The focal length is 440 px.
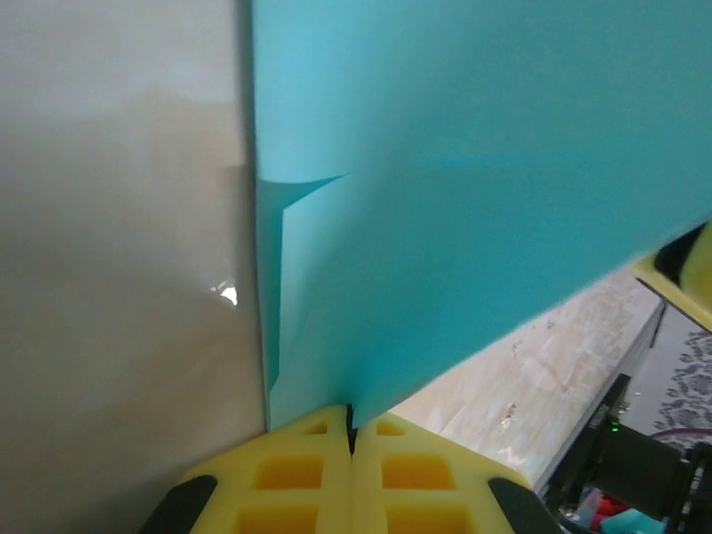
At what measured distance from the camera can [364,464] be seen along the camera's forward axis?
0.220 feet

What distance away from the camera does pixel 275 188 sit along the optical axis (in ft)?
0.21

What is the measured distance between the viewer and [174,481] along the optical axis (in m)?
0.07

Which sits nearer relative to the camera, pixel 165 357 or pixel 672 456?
pixel 165 357

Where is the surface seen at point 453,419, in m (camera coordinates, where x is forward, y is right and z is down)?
(0.146, 0.035, 0.050)

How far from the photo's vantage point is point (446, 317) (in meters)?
0.07

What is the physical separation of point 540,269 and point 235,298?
0.05m

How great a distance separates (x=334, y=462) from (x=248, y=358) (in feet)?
0.07

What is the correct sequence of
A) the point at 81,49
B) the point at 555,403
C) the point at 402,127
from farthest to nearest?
the point at 555,403
the point at 402,127
the point at 81,49

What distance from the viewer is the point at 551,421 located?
0.26 m

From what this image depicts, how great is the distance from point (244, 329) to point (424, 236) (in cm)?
3.2

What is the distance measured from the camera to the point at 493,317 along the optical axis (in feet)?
0.23

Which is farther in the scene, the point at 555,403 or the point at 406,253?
the point at 555,403

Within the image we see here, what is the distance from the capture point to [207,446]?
71 millimetres

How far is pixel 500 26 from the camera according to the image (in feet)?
0.20

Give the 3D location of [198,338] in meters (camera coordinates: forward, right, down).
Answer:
(0.064, -0.022, 0.010)

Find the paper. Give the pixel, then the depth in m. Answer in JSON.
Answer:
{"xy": [478, 166], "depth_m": 0.066}

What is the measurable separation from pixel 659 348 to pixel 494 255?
71.2cm
